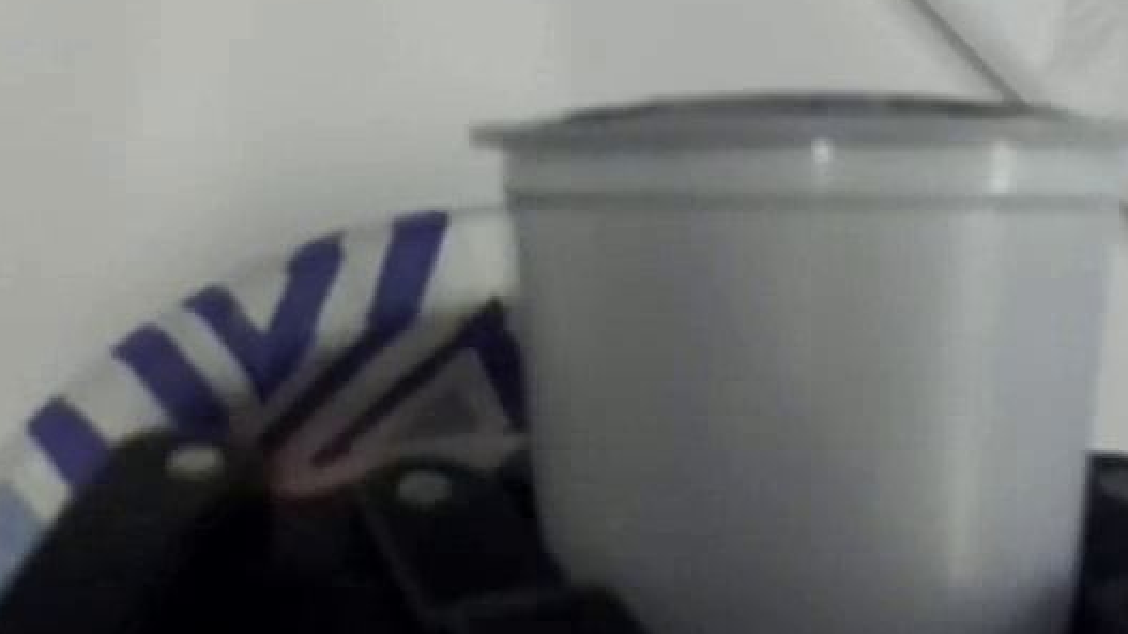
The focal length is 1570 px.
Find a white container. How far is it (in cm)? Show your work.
Position in the image: (814, 262)
Endpoints: (534, 432), (1090, 432)
Apparent size = 1090 - 534 = 556 px
Real size ~ 4.2 cm
Depth = focal length * real size / apparent size = 1570 * 4.2 / 556 = 11.9 cm
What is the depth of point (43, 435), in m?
0.17
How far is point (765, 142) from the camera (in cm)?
11.0
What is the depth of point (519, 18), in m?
0.21
